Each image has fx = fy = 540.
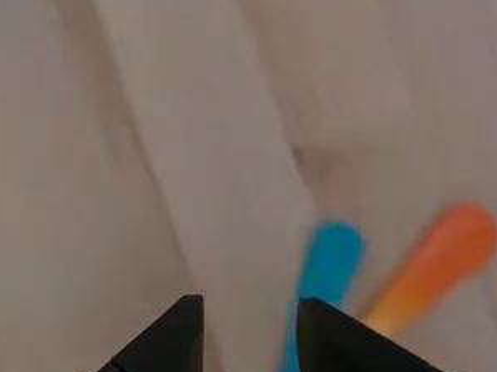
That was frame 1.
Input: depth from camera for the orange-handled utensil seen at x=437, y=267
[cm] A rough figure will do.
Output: Depth: 19 centimeters.
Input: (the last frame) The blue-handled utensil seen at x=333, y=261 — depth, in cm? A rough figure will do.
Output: The blue-handled utensil seen at x=333, y=261 sits about 18 centimeters away.
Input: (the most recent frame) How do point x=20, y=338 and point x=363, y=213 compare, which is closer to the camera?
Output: Should be point x=20, y=338.
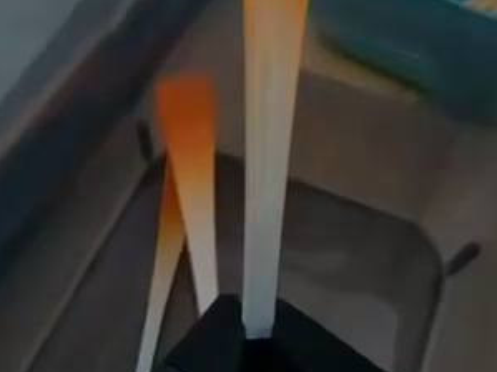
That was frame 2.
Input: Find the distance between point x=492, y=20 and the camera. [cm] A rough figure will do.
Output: Depth: 20 centimeters.
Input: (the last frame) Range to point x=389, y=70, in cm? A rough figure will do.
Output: The depth is 25 centimeters.
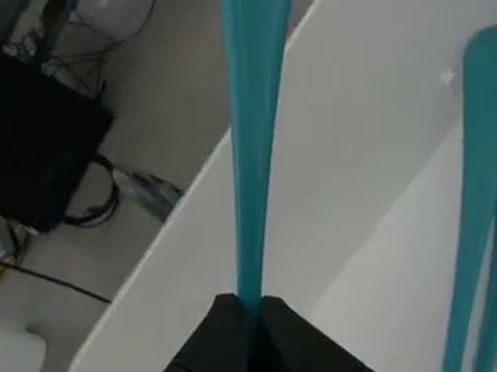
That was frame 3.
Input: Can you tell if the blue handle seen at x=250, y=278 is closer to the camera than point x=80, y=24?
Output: yep
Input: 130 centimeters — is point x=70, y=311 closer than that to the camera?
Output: nope
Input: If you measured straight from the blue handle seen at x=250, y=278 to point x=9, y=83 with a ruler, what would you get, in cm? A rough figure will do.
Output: Just about 207 centimeters.
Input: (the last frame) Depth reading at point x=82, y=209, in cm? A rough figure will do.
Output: That's 210 centimeters.
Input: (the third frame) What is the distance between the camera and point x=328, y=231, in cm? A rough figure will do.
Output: It's about 20 centimeters away.
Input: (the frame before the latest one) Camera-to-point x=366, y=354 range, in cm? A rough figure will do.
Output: Estimated at 18 centimeters.
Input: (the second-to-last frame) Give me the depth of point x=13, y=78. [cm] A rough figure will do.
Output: Close to 23 centimeters.
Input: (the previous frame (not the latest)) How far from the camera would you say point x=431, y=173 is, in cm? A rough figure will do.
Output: It's roughly 22 centimeters from the lens.
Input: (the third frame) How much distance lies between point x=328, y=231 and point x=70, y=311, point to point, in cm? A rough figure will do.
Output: Straight line: 194 centimeters.
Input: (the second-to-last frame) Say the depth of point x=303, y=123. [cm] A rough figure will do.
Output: It's about 23 centimeters away.
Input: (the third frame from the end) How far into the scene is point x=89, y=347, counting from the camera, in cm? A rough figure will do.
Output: I'd say 17 centimeters.
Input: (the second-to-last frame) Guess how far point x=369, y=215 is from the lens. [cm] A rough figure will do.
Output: It's about 21 centimeters away.
